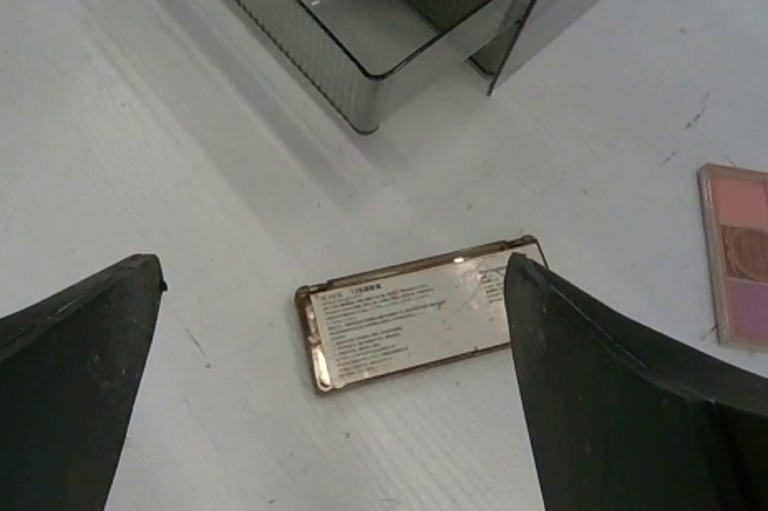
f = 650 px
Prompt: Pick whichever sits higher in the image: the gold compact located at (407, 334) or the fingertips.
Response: In the image, the fingertips appear higher than the gold compact located at (407, 334).

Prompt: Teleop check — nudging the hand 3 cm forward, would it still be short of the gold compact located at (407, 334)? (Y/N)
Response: Y

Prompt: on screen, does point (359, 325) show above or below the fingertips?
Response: In the image, point (359, 325) is below the fingertips.

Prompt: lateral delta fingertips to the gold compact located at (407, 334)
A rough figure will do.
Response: Should be 0.03 m to the right.

